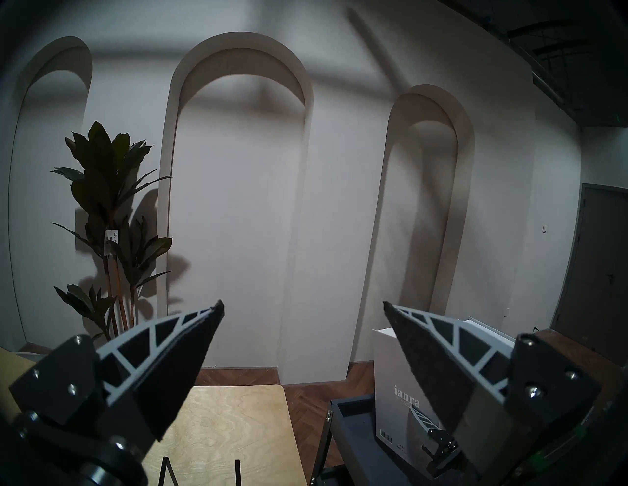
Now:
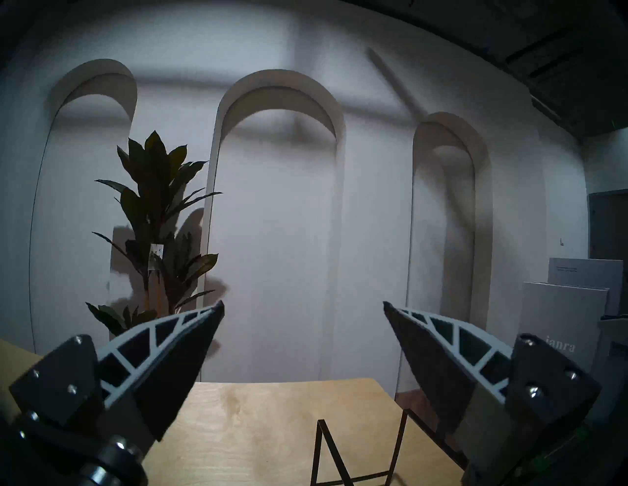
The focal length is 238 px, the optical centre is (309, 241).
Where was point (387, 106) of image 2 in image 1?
[364, 75]
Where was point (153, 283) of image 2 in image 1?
[112, 266]
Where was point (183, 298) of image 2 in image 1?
[142, 279]
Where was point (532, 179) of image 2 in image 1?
[519, 164]
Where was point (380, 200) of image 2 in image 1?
[346, 181]
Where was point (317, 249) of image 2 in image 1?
[280, 229]
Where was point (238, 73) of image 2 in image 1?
[196, 38]
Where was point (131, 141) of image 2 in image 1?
[74, 134]
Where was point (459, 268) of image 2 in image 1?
[427, 251]
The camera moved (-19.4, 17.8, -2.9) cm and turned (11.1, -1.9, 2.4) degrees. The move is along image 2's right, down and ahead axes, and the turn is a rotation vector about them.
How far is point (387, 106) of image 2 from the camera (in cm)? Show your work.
Match in image 1: (364, 75)
Lens distortion: too large to triangulate
Estimated depth ≈ 156.7 cm
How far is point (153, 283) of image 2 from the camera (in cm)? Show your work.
Match in image 1: (112, 266)
Lens distortion: too large to triangulate
Estimated depth ≈ 115.0 cm
